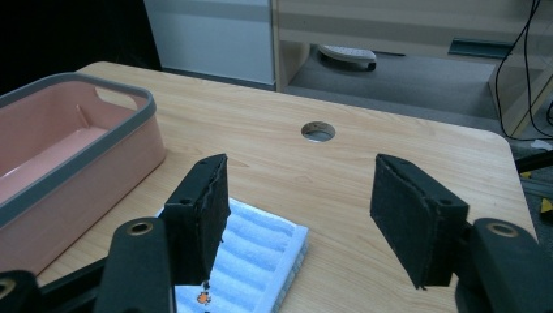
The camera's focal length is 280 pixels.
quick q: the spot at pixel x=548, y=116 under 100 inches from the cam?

yes

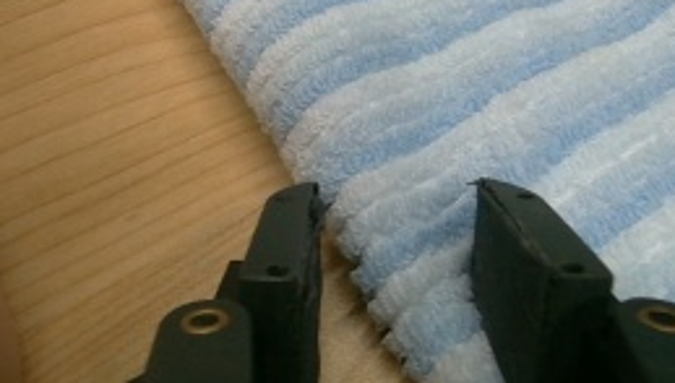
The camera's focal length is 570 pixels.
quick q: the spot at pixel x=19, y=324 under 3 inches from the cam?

no

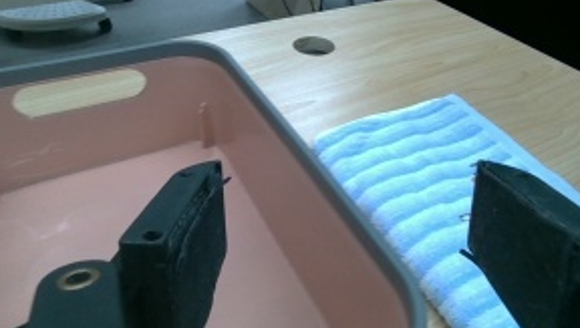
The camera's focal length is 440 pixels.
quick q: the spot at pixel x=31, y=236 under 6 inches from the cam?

no

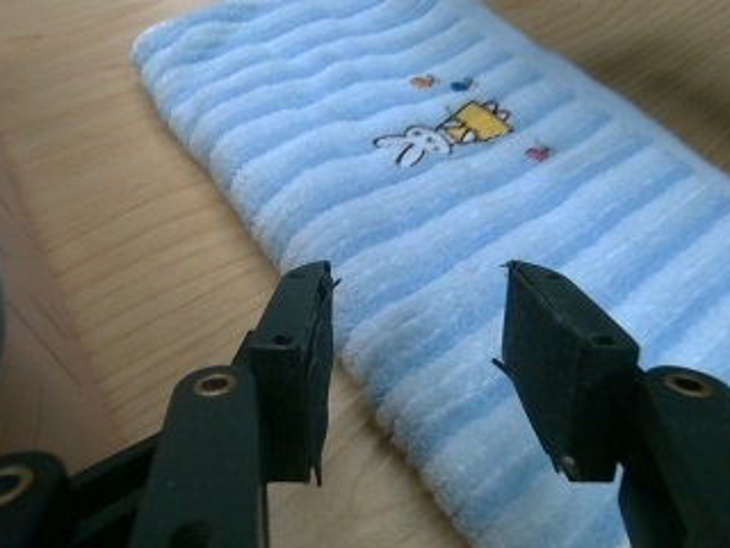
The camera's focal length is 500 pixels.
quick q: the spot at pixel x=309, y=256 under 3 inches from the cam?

no

